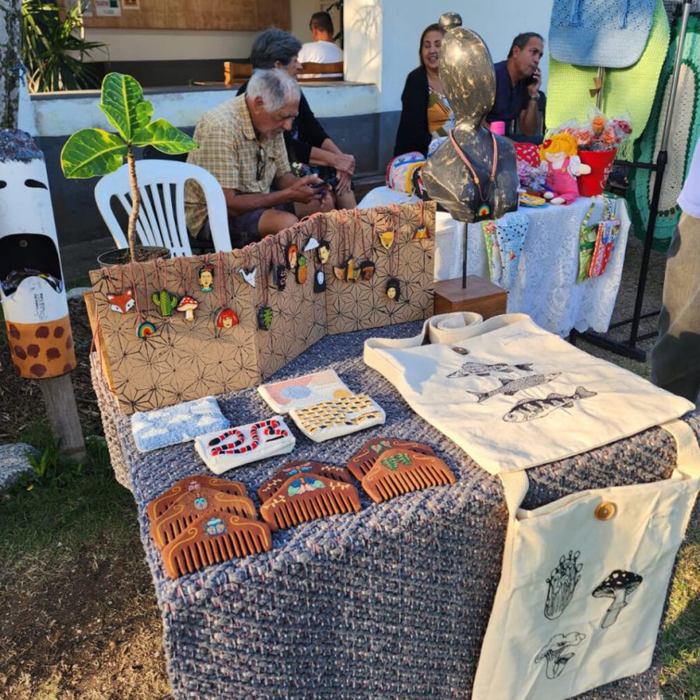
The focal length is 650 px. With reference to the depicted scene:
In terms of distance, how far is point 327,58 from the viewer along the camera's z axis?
529cm

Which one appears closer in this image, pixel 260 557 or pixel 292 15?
pixel 260 557

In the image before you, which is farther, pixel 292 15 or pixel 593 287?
pixel 292 15

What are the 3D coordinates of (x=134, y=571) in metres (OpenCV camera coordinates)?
(-0.62, 0.63, 1.88)

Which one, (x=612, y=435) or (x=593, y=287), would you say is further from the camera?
(x=593, y=287)

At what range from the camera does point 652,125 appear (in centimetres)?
316

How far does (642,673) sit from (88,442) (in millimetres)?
1886

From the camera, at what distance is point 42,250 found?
1.85 meters

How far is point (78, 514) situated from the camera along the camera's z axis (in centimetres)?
207

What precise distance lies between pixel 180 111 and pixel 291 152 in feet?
5.79

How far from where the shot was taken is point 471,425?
1097 mm

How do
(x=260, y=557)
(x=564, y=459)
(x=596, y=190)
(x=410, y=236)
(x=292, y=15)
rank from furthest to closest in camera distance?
(x=292, y=15) > (x=596, y=190) > (x=410, y=236) > (x=564, y=459) > (x=260, y=557)

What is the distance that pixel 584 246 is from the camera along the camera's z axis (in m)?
2.77

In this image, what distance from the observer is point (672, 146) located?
303cm

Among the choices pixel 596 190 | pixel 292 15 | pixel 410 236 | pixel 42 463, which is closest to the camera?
pixel 410 236

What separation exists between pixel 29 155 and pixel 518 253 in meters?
1.71

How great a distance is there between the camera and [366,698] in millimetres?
1020

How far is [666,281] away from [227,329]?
157cm

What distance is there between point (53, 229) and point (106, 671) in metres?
1.19

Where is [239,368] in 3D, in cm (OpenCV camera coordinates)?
(-22, 4, 130)

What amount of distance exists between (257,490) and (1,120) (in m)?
2.31

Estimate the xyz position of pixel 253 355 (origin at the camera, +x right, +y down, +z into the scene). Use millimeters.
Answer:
(-192, 10, 1300)

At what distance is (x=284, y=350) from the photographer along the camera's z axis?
1.42m
